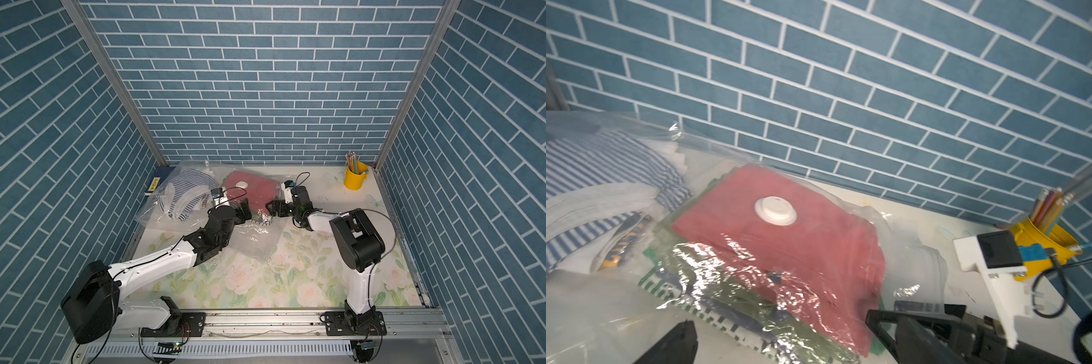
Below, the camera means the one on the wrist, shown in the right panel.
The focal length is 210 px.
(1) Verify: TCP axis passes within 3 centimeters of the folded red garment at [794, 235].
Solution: no
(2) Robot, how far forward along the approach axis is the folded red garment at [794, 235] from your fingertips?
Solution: 15 centimeters
